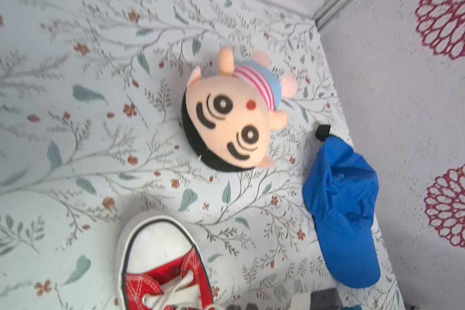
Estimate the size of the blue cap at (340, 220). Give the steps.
Physical size ≈ 26.0 cm
Edge pixels: (339, 139), (342, 283)
Apparent size = √((342 - 339)² + (283 - 139)²) = 144 px
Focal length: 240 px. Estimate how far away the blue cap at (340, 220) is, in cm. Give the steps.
Distance = focal length × physical size / apparent size = 240 × 26.0 / 144 = 43.3 cm
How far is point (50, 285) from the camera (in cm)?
21.1
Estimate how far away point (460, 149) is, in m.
0.48
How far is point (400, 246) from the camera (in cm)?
60.8
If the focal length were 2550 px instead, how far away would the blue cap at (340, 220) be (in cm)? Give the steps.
Distance = focal length × physical size / apparent size = 2550 × 26.0 / 144 = 460.4 cm
